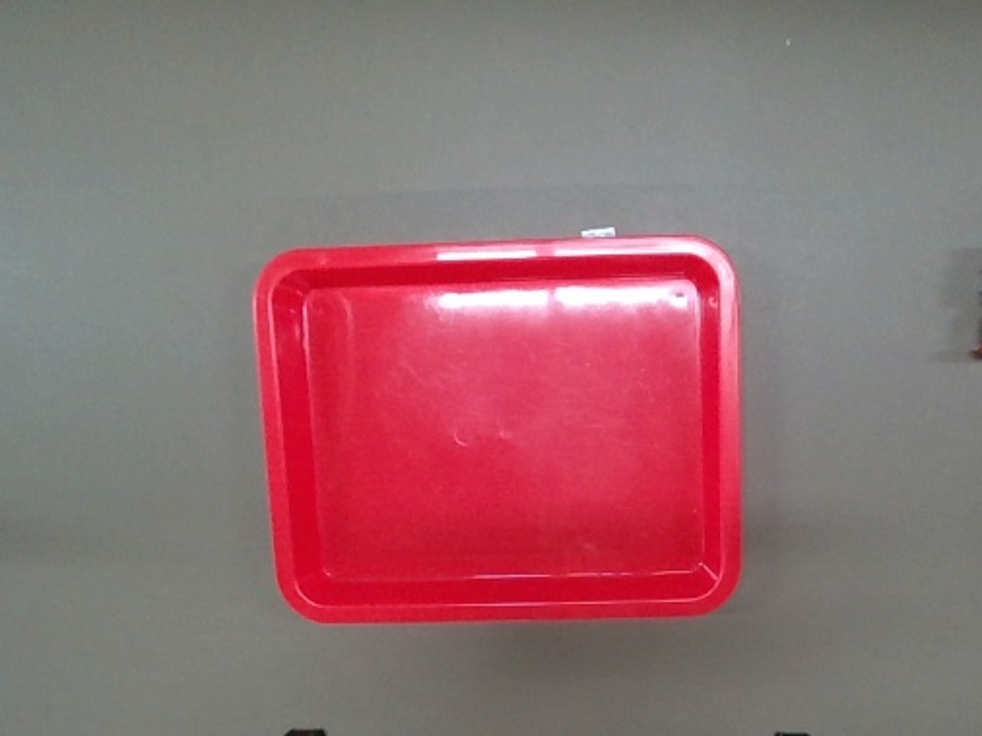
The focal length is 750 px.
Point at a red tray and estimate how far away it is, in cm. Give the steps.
Location: (497, 428)
Opposite edges: (264, 433), (739, 425)
Size in pixels = sqrt((739 - 264)^2 + (433 - 425)^2) = 475 px
Actual size ≈ 33.4 cm
Depth = focal length * actual size / size in pixels = 750 * 33.4 / 475 = 52.7 cm
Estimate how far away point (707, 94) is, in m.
0.514
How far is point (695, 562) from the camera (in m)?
0.565
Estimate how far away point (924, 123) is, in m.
0.514
